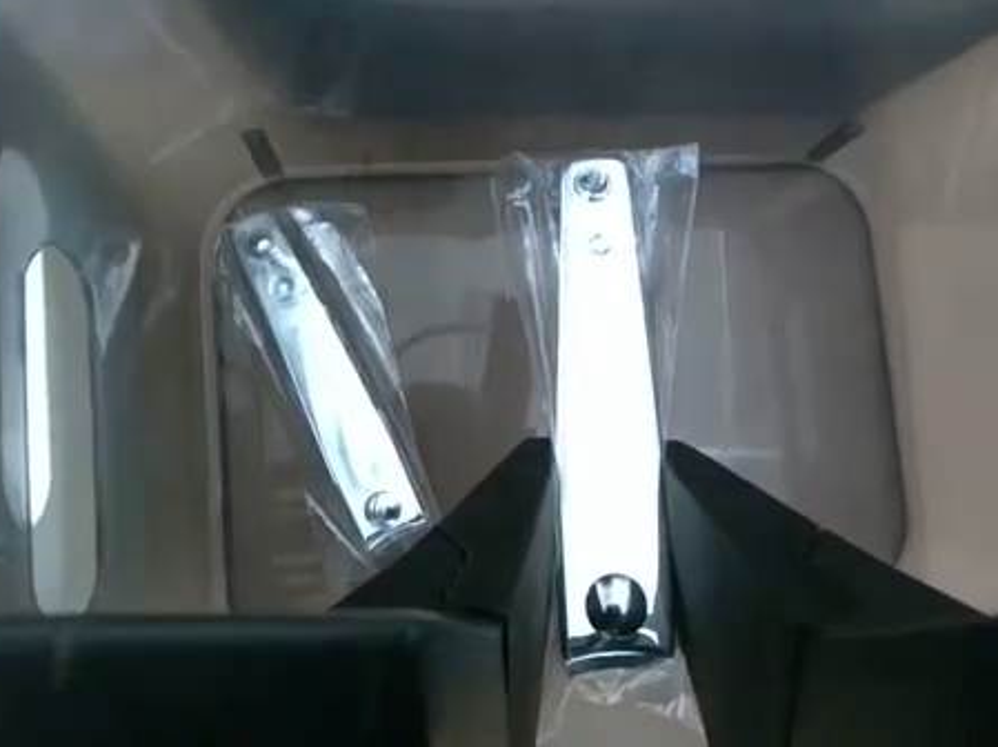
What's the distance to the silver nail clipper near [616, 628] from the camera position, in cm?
8.8 cm.
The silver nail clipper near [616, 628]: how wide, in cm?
1.3 cm.
